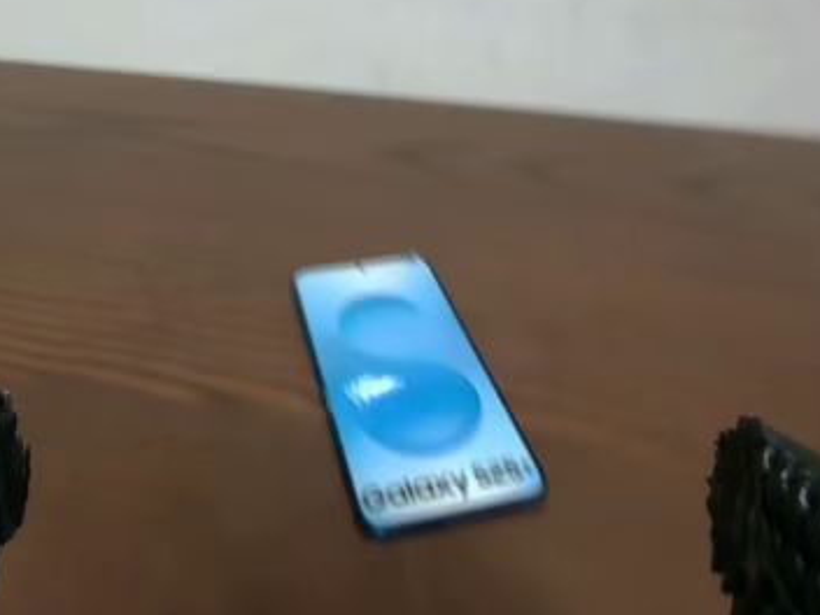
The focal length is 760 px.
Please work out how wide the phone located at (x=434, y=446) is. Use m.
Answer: 0.073 m
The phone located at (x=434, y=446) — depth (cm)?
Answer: 30.0 cm
